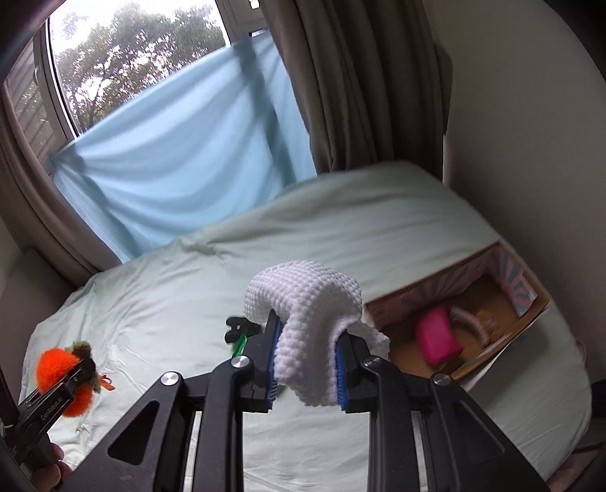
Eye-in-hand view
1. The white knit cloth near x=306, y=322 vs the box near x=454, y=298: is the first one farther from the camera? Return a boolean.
false
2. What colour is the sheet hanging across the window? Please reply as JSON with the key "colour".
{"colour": "light blue"}
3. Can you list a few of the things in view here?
Bed, curtains, window, open box, textured cloth, fluffy ball
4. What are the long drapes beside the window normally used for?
Blocking light and giving privacy
